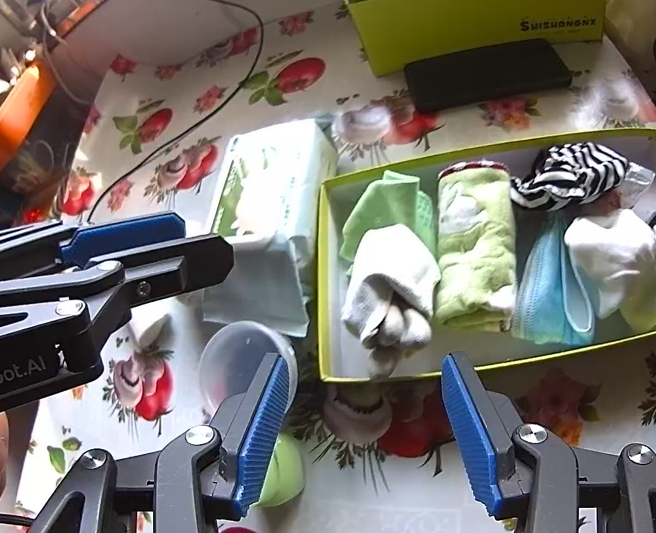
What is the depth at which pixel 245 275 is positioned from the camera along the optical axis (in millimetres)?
265

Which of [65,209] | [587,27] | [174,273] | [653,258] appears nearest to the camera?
[174,273]

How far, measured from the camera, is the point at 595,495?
5.6 cm

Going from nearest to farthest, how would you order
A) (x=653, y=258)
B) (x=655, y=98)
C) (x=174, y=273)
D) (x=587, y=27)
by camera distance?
(x=174, y=273) < (x=653, y=258) < (x=587, y=27) < (x=655, y=98)

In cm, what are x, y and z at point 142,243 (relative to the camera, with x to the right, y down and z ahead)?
(-8.4, -1.0, 15.6)

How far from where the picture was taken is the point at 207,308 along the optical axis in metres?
0.290

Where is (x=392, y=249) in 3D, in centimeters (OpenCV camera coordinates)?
(3.9, -1.0, 22.3)

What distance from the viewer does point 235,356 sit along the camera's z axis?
23.3cm

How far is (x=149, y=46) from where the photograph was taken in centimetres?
51.4

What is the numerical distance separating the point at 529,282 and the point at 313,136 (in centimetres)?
19.2

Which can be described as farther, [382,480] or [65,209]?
[65,209]

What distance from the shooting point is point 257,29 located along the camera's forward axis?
495 millimetres

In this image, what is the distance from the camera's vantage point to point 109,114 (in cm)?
51.2

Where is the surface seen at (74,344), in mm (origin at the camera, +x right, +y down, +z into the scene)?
(-60, 18, 72)

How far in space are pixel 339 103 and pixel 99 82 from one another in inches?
20.89

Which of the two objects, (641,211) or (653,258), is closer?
(653,258)

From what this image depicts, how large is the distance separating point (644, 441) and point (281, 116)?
0.450m

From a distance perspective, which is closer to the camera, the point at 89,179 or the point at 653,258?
the point at 653,258

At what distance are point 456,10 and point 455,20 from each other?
0.038 ft

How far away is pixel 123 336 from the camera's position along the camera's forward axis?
367 millimetres

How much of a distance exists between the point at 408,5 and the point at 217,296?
30.8 centimetres

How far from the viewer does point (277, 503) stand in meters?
0.208

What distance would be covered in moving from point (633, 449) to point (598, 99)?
0.339 metres
